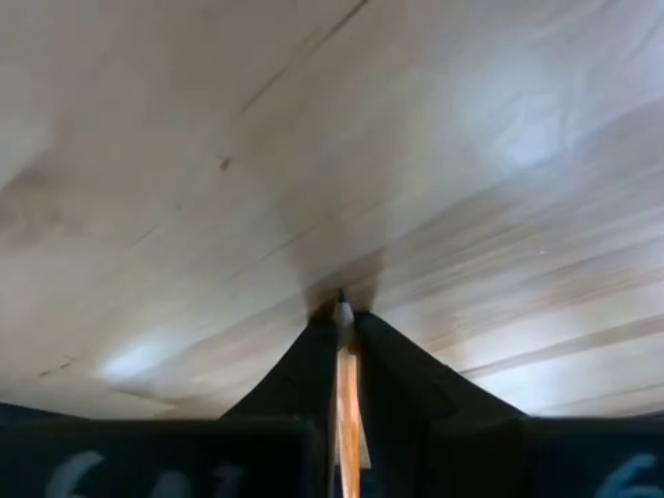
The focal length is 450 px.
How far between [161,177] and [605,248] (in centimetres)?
8.5

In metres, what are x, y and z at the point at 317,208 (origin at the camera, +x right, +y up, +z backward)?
(-0.003, 0.007, -0.076)

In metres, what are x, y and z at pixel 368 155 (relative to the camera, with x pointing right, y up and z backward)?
(0.005, 0.014, -0.068)

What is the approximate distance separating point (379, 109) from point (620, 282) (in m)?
0.08

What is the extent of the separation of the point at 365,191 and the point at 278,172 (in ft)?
0.05

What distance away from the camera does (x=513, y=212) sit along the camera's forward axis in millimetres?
81

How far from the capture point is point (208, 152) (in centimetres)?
6.5

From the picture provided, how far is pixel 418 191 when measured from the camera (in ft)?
0.25

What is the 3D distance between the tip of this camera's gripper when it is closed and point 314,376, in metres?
0.04

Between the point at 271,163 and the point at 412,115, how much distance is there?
0.02 m

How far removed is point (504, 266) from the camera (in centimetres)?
9.4

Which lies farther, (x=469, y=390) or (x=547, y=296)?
(x=547, y=296)

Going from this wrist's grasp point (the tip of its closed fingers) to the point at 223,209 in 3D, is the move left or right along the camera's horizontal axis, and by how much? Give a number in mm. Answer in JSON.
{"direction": "left", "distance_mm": 21}

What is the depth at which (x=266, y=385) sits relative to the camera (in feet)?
0.22

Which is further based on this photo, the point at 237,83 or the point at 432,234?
the point at 432,234

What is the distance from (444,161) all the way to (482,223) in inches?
0.73

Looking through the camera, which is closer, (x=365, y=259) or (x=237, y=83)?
(x=237, y=83)

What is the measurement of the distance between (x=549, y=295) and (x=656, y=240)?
23 mm

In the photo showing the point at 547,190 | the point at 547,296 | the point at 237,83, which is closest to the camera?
the point at 237,83

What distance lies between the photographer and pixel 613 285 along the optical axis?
0.10m

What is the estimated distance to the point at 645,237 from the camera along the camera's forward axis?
9.1cm

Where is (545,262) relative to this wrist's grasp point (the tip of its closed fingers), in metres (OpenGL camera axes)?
(0.041, 0.017, 0.015)

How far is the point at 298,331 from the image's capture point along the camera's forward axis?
0.11 metres

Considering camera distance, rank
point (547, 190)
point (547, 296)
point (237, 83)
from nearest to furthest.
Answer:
point (237, 83) < point (547, 190) < point (547, 296)

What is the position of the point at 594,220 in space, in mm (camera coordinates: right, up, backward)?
(48, 5, -85)

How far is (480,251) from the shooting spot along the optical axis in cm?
9.0
